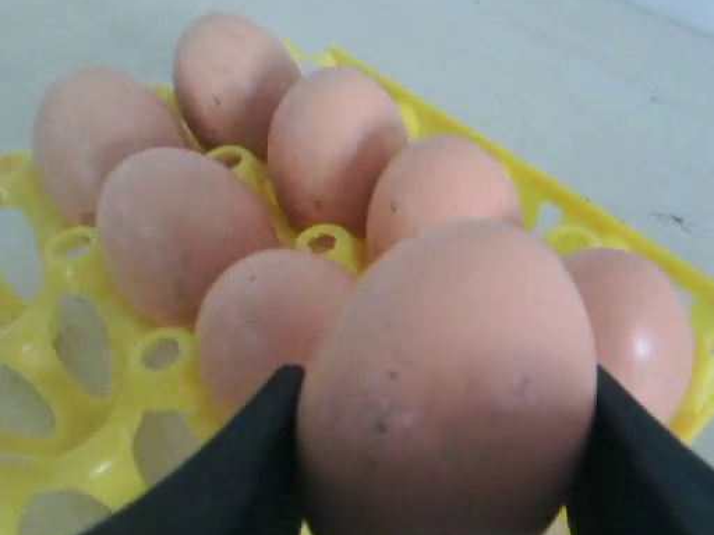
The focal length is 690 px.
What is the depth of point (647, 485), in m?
0.083
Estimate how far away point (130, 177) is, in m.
0.172
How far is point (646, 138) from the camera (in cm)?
28.8
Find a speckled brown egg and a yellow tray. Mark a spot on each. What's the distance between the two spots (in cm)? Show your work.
Speckled brown egg: pixel (237, 71), depth: about 20.9 cm
Yellow tray: pixel (156, 379), depth: about 15.6 cm
Difference across the image: about 8.2 cm
Depth difference = 20.9 - 15.6 = 5.3 cm
Distance = sqrt(difference across the image^2 + depth difference^2) = sqrt(8.2^2 + 5.3^2) = 9.8 cm
